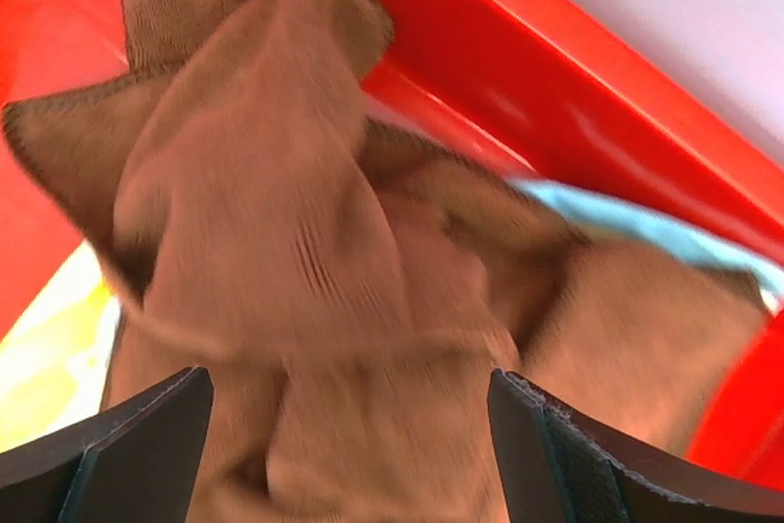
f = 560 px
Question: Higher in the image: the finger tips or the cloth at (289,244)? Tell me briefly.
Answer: In the image, the cloth at (289,244) appears higher than the finger tips.

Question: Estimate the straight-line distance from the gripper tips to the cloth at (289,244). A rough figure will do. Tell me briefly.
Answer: Looks like 4 centimetres.

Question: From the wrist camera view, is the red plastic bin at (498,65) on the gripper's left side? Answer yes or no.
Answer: no

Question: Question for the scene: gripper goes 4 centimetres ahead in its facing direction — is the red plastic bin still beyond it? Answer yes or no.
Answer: yes

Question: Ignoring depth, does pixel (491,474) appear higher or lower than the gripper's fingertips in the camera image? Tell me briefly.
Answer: In the camera image, pixel (491,474) appears lower than the gripper's fingertips.

